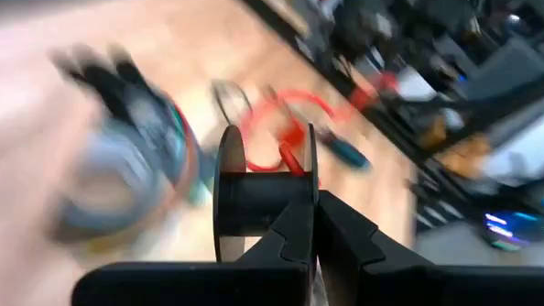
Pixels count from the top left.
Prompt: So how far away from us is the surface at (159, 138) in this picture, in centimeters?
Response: 38.8

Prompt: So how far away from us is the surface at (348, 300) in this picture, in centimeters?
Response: 6.6

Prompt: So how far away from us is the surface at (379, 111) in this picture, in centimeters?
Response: 78.3

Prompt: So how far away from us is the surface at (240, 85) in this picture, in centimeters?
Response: 56.1

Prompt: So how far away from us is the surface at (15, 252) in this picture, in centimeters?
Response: 27.1

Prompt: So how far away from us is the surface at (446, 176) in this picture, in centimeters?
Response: 82.1

